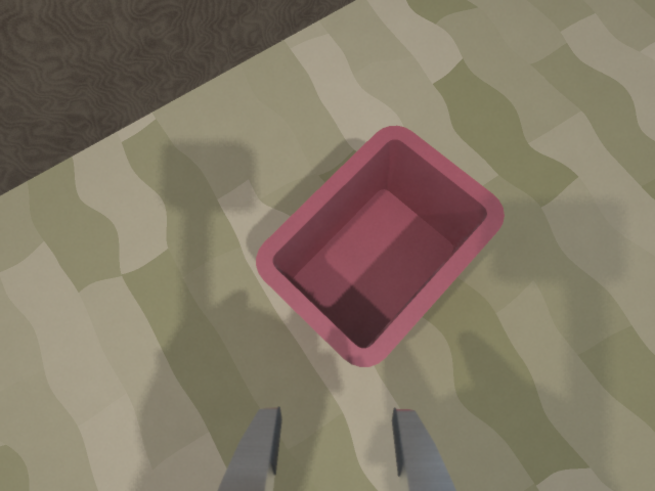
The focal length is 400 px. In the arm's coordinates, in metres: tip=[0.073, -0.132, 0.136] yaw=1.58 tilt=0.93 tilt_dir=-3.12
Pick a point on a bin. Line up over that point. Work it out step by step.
Bin: pixel (379, 243)
Going straight down, the gripper lands at: (340, 385)
Gap right in the image ~ 0.023 m
Gap up in the image ~ 0.078 m
Image right, in the arm's axes = (cos(yaw), sin(yaw)) = (cos(1.58), sin(1.58)) = (-0.009, 1.000)
Image up, in the arm's axes = (-sin(yaw), cos(yaw)) = (-1.000, -0.009)
Move = gap right * image right + gap up * image up = 0.023 * (-0.009, 1.000) + 0.078 * (-1.000, -0.009) = (-0.078, 0.022) m
Target = tip + move = (0.073, -0.132) + (-0.078, 0.022) = (-0.005, -0.110) m
Distance to move = sqrt((-0.078)**2 + 0.022**2) = 0.081 m
Lined up to begin with (within 0.02 m)? 0.081 >= 0.02, so no
